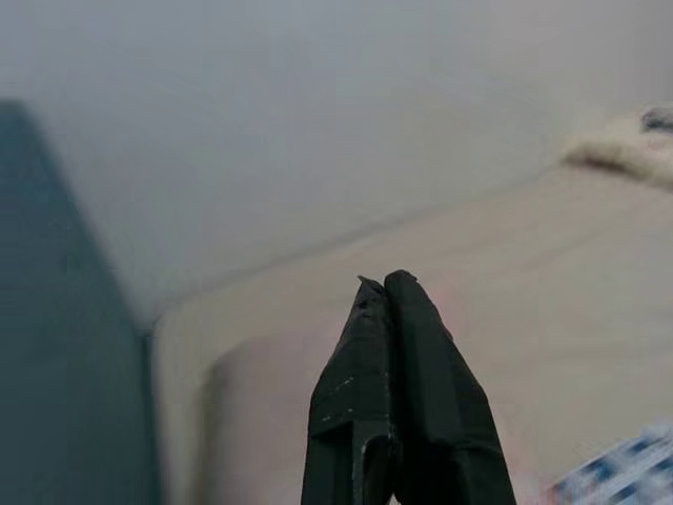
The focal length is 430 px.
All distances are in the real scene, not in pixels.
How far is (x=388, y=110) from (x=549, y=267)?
0.47 metres

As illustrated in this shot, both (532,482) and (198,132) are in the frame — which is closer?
(532,482)

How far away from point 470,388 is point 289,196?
2.842 feet

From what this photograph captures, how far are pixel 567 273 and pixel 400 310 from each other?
0.84 metres

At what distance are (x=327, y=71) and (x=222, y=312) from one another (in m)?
0.53

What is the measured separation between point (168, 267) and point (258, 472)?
56.1 centimetres

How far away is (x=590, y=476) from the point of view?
47.3cm

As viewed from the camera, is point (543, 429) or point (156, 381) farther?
point (156, 381)

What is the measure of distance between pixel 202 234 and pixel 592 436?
728 mm

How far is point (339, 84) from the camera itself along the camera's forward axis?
0.88 metres

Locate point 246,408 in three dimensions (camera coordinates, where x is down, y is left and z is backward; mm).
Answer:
(178, 104, -482)

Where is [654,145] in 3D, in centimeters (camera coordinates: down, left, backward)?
(-26.1, -78.3, -106.0)

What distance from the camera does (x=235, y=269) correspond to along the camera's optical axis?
3.015ft

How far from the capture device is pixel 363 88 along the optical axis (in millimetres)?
902

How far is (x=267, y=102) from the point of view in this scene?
840 millimetres

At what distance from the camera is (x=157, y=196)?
816 millimetres

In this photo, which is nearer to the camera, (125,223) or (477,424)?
(477,424)

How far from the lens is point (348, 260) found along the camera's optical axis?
944 mm

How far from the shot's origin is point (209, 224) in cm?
86.6

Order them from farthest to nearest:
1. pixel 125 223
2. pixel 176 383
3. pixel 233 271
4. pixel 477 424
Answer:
pixel 233 271, pixel 125 223, pixel 176 383, pixel 477 424

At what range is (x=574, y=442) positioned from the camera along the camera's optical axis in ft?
1.69

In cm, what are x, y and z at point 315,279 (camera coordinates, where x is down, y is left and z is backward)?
(5.9, 4.9, -89.5)

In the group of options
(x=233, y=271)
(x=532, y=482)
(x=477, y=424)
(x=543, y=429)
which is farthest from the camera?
(x=233, y=271)
